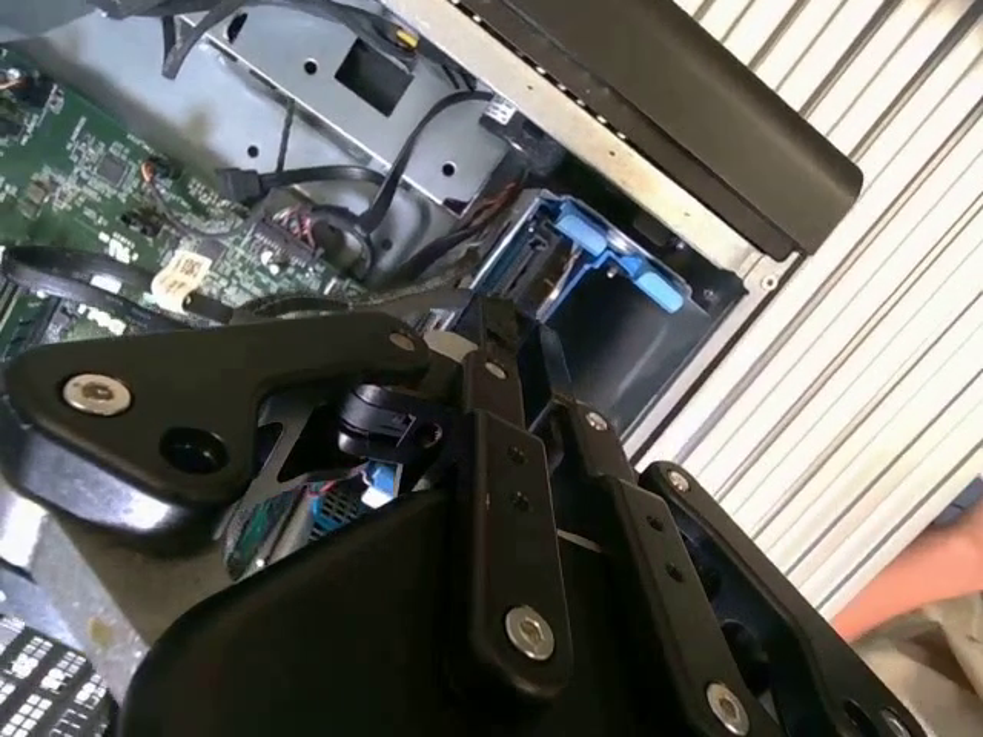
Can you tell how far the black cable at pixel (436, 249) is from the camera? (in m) 0.242 m
